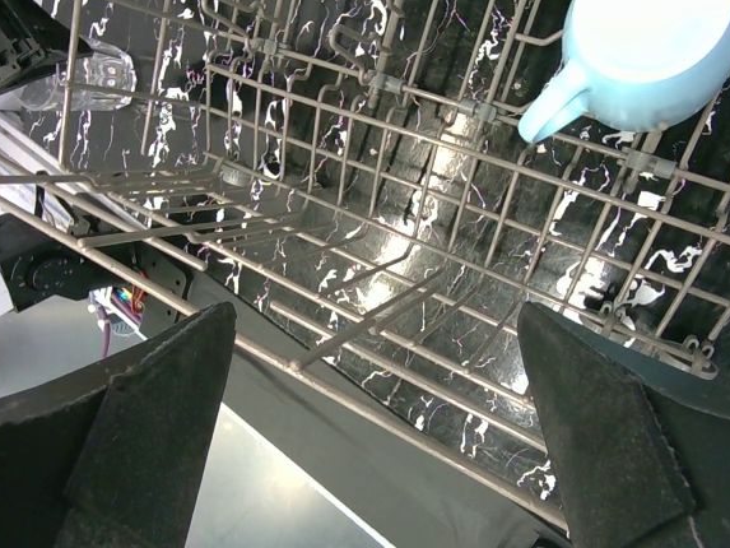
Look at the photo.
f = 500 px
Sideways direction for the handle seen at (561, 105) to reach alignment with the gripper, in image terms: left.
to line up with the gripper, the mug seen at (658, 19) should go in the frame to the left.
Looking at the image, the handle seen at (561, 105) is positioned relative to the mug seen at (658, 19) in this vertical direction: down.
